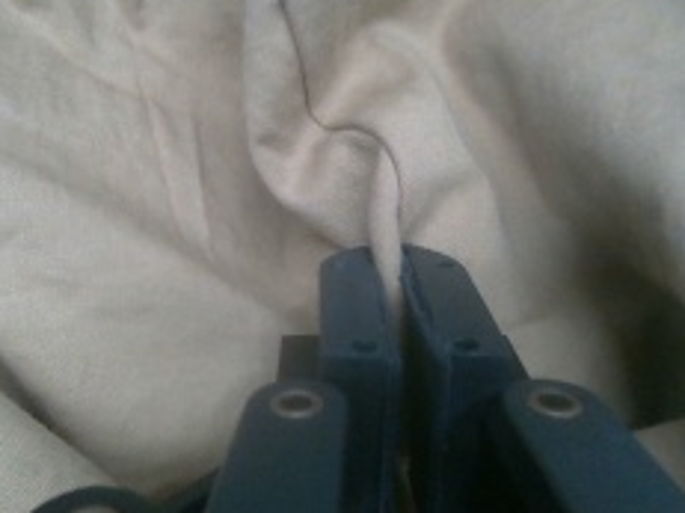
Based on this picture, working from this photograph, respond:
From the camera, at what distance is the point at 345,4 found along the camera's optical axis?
0.096 m

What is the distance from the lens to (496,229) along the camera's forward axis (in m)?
0.102

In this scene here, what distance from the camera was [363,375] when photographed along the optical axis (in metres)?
0.078

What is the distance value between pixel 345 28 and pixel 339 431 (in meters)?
0.062

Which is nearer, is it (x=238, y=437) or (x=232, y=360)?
(x=238, y=437)

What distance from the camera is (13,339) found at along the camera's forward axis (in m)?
0.096

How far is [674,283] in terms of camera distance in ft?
0.271

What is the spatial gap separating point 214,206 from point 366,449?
0.049 meters

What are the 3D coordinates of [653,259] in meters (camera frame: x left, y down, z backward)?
(-0.040, 0.000, -0.085)

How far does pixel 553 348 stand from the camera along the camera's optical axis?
10.0 cm

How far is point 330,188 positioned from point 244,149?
17mm

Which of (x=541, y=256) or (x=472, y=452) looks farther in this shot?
(x=541, y=256)

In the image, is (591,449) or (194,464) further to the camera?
(194,464)

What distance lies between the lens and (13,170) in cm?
9.9

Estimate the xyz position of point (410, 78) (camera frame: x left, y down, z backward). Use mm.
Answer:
(-11, -28, -101)

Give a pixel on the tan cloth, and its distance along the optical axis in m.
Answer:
[134,188], 0.105 m

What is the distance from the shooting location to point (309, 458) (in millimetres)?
63
